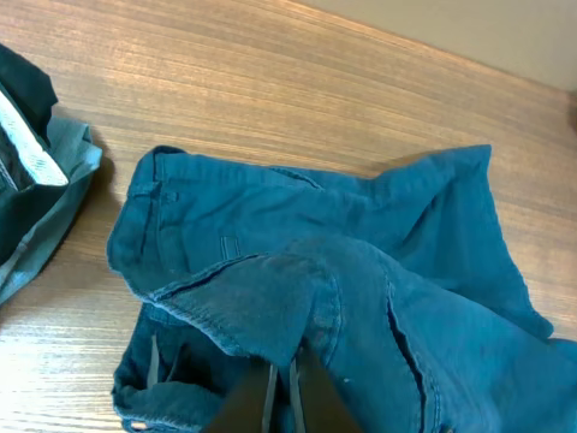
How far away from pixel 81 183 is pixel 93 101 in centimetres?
9.8

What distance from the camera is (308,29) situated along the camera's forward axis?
50.7 cm

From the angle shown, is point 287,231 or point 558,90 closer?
point 287,231

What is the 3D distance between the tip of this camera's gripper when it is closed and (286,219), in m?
0.291

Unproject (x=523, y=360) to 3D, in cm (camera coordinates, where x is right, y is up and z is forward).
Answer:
(22.2, -13.5, 36.4)

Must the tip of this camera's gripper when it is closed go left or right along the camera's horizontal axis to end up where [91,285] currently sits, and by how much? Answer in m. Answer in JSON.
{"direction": "left", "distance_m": 0.166}

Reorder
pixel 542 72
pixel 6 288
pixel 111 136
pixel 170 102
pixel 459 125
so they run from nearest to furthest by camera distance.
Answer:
pixel 6 288, pixel 111 136, pixel 170 102, pixel 459 125, pixel 542 72

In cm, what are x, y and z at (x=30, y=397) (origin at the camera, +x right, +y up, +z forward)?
(-19.4, -13.6, 29.1)

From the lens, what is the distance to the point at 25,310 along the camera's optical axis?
1.011ft

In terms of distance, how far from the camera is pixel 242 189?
1.249 ft

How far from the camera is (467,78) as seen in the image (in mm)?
571

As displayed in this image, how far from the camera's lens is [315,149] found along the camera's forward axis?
0.447 meters

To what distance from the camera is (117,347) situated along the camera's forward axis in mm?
320

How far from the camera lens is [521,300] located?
439 millimetres

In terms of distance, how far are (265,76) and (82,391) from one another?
0.366 meters

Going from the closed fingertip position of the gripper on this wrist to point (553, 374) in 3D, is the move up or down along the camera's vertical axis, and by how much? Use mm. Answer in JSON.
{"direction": "down", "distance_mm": 119}

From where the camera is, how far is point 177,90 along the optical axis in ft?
1.372

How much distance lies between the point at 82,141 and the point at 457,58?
1.719 feet

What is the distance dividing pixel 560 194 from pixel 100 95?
604 mm

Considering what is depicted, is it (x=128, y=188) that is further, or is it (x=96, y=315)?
(x=128, y=188)

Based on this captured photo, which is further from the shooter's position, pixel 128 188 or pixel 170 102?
pixel 170 102

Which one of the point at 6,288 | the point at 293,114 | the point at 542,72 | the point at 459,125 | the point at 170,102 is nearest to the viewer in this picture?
the point at 6,288

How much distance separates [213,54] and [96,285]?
28.3cm

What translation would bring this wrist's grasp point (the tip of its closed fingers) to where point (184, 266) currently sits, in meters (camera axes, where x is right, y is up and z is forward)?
(-0.087, -0.008, 0.235)

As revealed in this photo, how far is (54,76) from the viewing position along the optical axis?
1.252 feet

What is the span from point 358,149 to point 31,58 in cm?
35.5

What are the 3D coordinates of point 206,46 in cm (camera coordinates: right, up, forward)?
(-9.5, 19.6, 44.9)
